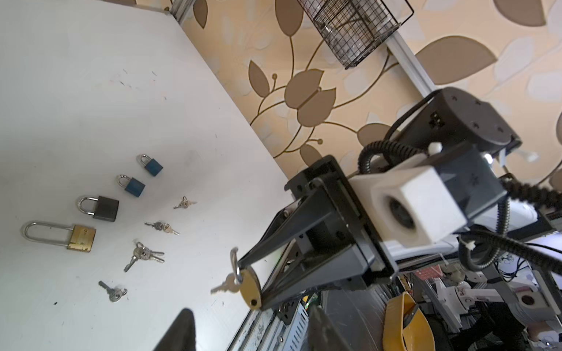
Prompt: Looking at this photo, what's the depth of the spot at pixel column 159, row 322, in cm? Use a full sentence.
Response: The spot at pixel column 159, row 322 lies at roughly 32.2 centimetres from the camera.

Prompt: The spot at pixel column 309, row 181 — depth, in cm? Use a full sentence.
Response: The spot at pixel column 309, row 181 is at a depth of 20.8 centimetres.

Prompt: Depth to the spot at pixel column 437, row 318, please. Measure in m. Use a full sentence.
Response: Seen from the camera, the spot at pixel column 437, row 318 lies at a depth of 1.227 metres.

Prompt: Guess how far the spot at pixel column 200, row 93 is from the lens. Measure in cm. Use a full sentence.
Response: Measured from the camera, the spot at pixel column 200, row 93 is 64.7 centimetres away.

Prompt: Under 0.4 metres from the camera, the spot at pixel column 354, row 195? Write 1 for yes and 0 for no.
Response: 1

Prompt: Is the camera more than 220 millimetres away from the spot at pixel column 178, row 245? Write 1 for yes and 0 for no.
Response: 1

